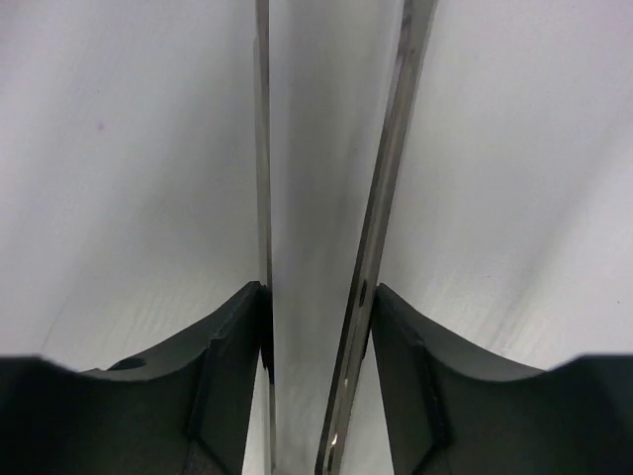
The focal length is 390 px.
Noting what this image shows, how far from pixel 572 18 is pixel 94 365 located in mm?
227

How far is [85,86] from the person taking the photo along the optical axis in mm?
143

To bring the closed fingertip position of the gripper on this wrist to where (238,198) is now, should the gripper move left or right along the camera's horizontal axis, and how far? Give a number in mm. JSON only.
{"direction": "left", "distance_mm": 29}

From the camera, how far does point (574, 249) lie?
150 millimetres

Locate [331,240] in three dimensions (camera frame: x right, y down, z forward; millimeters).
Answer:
(4, 0, 150)

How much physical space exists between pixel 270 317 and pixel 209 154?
6.6 cm

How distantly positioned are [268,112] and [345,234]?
0.054 m

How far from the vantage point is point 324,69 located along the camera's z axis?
5.61 inches

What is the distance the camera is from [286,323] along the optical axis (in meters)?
0.153

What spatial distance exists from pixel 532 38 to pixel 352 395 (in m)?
0.153

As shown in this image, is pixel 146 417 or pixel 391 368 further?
pixel 391 368

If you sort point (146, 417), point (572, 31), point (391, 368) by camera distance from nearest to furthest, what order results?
1. point (146, 417)
2. point (391, 368)
3. point (572, 31)

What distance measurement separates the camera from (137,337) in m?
0.154

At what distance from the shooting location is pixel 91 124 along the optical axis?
5.68 inches

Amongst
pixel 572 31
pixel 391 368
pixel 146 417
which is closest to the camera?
pixel 146 417

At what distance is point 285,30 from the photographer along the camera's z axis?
14.1 cm

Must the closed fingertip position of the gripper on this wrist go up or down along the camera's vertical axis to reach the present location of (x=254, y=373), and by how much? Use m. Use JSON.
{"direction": "down", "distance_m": 0.024}

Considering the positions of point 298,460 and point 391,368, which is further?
point 298,460

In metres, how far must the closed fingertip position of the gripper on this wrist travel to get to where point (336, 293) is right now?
0.009

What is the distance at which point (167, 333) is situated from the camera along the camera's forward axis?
6.05 inches

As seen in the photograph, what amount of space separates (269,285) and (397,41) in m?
0.103

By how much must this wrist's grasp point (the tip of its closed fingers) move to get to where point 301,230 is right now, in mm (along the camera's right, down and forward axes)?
(-6, -24, 0)

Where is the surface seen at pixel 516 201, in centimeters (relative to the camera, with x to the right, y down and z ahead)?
(7.6, -1.6, 14.8)

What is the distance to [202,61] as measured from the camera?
142mm

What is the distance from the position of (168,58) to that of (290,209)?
0.071 metres

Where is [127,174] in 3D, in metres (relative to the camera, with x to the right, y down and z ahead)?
(-0.074, -0.026, 0.146)
